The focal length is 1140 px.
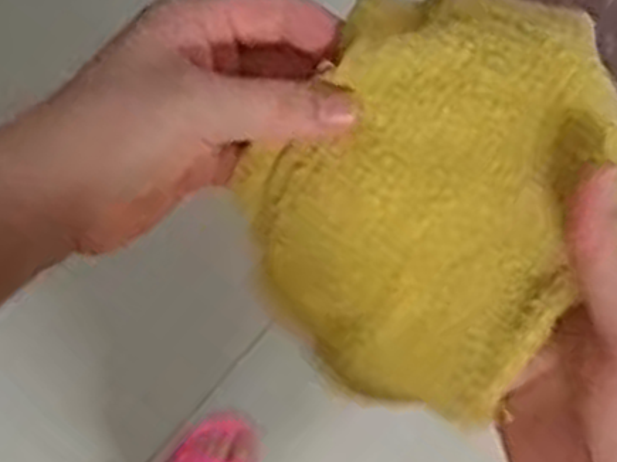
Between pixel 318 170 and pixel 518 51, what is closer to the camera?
pixel 518 51

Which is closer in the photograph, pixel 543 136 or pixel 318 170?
pixel 543 136

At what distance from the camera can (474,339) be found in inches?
15.32

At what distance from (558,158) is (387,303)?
8.4 centimetres

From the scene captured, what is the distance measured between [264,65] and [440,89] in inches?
2.80

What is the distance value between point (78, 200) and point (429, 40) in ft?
0.422

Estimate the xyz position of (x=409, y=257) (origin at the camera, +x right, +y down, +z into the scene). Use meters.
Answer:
(0.035, 0.009, 0.399)

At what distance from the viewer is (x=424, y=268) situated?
396 mm

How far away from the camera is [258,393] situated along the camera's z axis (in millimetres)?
1357

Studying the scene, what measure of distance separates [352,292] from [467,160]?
69 mm

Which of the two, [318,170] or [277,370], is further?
[277,370]

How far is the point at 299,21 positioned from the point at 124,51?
0.069 m

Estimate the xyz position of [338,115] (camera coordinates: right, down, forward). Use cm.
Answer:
(1.0, -4.0, 40.0)

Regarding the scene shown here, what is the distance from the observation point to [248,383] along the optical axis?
1368 mm

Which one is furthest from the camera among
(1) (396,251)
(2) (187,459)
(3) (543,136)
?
(2) (187,459)

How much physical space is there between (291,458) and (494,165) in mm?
984

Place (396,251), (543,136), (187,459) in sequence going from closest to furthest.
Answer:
(543,136) < (396,251) < (187,459)

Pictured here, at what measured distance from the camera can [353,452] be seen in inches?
50.34

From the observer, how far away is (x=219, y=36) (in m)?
0.404

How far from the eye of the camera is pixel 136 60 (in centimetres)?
38.8

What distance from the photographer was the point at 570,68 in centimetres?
36.4

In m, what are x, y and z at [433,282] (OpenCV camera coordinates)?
(0.043, 0.018, 0.395)

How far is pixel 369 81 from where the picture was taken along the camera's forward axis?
39.4cm
